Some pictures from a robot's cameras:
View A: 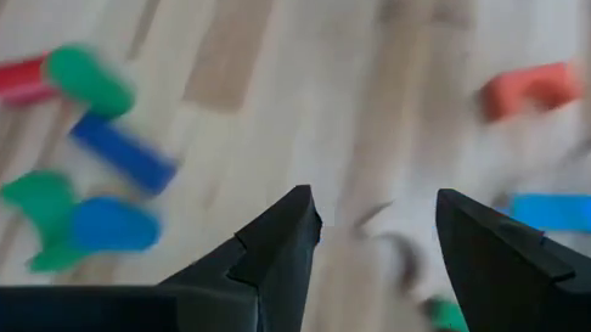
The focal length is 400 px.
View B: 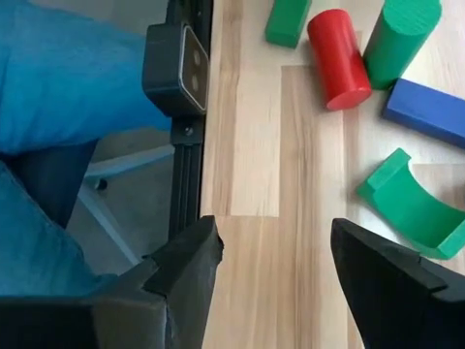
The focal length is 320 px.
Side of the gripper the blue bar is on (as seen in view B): right
